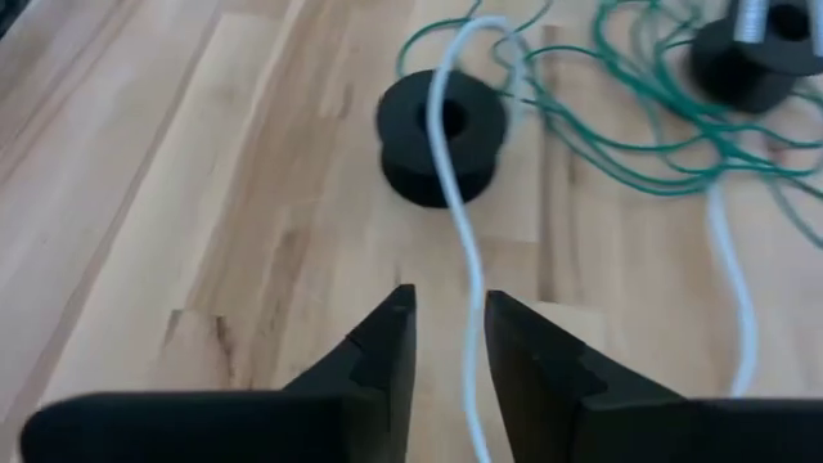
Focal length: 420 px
**Tell me if the black spool at (472, 107) is further right than the fingers. Answer yes or no.**
Yes

**Determine the vertical component, in the gripper camera image, of the black spool at (472, 107)'s offset from the gripper's pointing line. Use centimeters. Number only. Positive means down.**
-4.1

**What forward advance puts the fingertips level with the black spool at (472, 107)? Use centimeters. Number only.**
12.6

